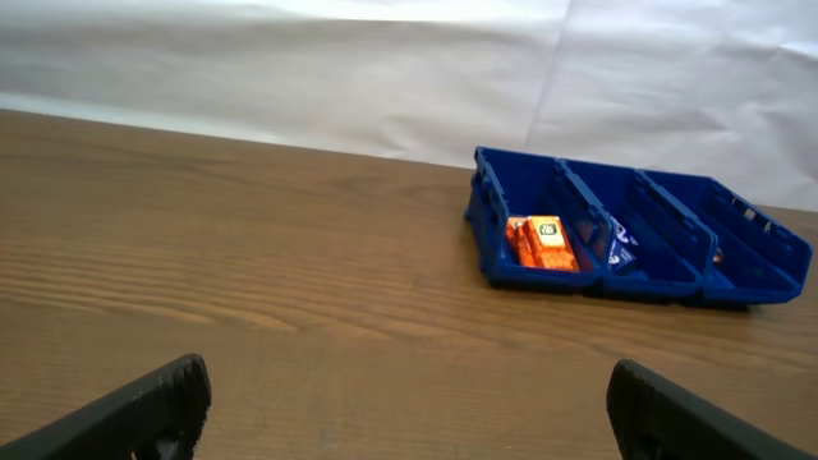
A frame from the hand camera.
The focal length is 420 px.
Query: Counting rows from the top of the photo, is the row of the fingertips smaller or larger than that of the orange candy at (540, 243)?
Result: The row number is larger for the fingertips.
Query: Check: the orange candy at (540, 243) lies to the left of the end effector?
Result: No.
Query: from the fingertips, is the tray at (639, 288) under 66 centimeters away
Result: Yes.
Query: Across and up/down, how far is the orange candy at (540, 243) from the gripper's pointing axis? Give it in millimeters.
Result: It's 115 millimeters to the right and 113 millimeters down in the gripper's frame.
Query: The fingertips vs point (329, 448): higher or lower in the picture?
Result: In the picture, the fingertips appear higher than point (329, 448).
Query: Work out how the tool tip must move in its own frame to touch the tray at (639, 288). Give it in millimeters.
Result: Using the gripper's own axes, the move from the fingertips to the tray at (639, 288) is 208 millimeters to the right, 146 millimeters down and 264 millimeters forward.
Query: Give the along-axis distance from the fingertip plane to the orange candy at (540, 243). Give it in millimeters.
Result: Looks like 286 millimeters.
